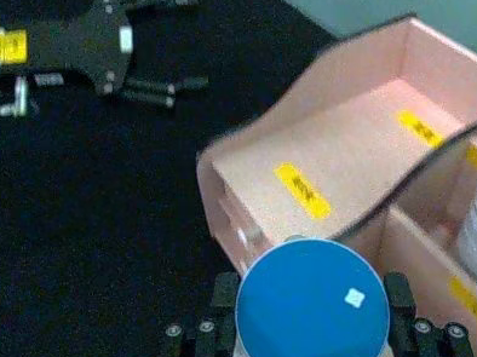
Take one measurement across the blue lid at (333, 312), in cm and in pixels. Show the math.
Physical size ≈ 4.7 cm
Edge pixels: (236, 312), (388, 312)
Size in the image = 388 - 236 = 152 px
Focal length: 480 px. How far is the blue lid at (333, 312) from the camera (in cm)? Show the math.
Depth = focal length · physical size / size in the image = 480 · 4.7 / 152 = 14.8 cm
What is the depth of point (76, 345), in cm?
31.7
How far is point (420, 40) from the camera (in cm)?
35.3
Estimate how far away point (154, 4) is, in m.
0.37
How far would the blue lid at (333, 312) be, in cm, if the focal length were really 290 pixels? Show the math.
Depth = focal length · physical size / size in the image = 290 · 4.7 / 152 = 9.0 cm
